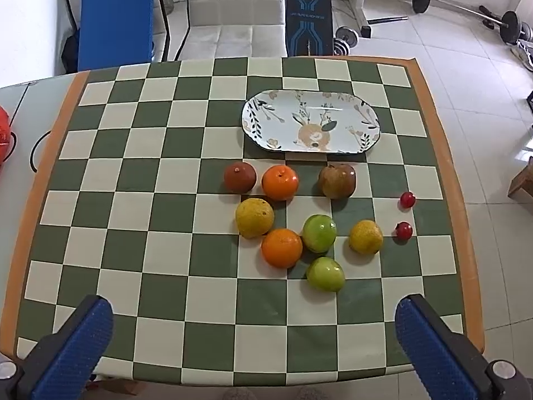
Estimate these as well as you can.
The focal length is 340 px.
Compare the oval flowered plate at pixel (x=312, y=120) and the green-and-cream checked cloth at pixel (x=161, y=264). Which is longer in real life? The green-and-cream checked cloth.
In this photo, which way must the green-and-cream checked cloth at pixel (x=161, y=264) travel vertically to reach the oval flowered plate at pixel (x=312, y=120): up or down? Up.
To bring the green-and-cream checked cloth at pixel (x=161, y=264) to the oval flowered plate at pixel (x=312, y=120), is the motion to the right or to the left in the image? Right.
